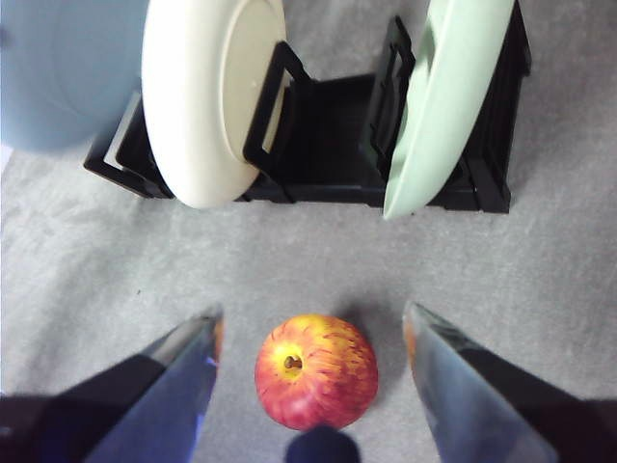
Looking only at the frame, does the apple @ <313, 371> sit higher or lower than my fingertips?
Lower.

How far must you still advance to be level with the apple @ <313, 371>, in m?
Around 0.086 meters.

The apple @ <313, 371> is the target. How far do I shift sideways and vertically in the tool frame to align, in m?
0.001 meters to the left / 0.092 meters down.

